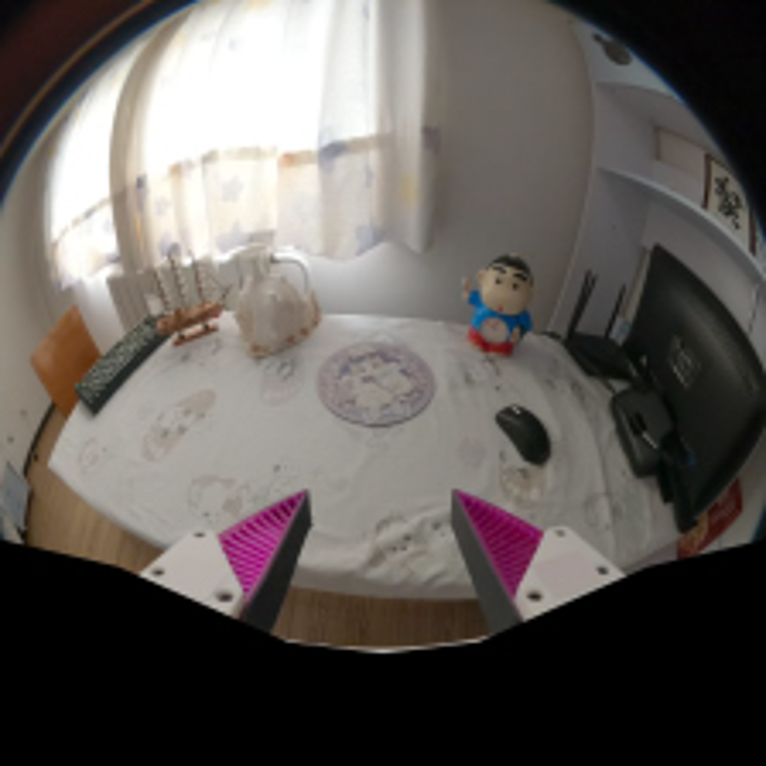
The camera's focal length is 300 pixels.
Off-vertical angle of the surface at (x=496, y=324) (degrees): 2°
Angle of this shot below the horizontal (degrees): 45°
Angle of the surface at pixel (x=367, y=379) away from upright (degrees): 90°
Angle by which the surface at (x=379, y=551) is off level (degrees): 0°
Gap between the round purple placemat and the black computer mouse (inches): 4.9 inches
